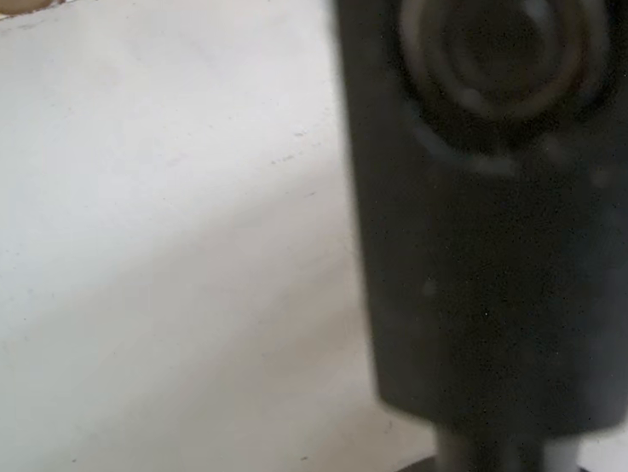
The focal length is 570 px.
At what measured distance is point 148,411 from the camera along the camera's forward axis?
0.210 metres

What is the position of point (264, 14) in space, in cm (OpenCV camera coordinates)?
(-2.9, -14.1, 41.6)

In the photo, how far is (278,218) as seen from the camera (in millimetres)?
266

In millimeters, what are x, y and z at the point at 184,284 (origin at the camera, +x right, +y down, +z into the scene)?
(-45, 17, 247)

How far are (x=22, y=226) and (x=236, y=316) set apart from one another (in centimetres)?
10.9

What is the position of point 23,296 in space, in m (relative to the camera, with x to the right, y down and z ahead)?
(-0.100, 0.020, 0.258)

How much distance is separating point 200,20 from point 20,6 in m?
0.126

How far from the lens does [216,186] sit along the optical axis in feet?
0.946

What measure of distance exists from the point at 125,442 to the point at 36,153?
17.0 centimetres

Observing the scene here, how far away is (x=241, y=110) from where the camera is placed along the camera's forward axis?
33.2 cm

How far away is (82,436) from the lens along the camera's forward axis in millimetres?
209

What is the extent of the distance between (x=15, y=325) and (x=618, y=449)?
0.696 ft

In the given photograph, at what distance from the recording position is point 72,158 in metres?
0.319

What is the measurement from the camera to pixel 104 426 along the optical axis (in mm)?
210

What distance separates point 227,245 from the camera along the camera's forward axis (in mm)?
259

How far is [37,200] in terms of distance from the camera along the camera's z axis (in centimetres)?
29.9
